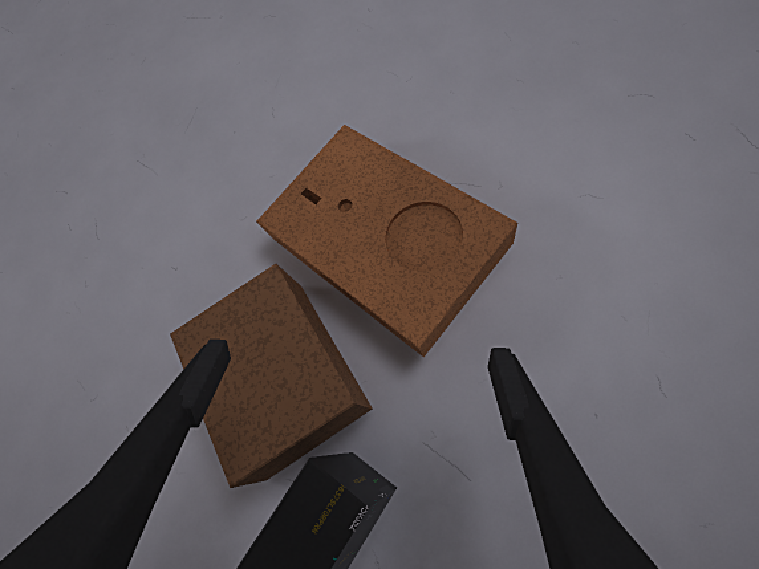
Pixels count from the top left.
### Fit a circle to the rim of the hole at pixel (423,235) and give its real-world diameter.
around 40 millimeters

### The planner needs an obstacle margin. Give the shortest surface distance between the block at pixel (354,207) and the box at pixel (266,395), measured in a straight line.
around 12 millimeters

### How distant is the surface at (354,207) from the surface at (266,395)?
around 108 millimeters

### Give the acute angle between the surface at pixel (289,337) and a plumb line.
around 90°

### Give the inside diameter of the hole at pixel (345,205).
around 8 millimeters

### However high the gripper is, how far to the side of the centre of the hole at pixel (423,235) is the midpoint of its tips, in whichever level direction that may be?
around 73 millimeters

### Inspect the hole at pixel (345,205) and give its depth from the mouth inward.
around 4 millimeters

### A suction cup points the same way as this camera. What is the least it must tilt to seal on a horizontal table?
around 23°

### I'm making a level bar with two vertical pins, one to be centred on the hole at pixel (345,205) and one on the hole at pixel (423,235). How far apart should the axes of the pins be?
around 48 millimeters

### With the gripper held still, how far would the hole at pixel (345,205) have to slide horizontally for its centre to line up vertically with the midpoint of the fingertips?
around 96 millimeters

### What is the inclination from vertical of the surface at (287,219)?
around 90°

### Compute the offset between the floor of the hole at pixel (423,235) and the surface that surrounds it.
around 3 millimeters

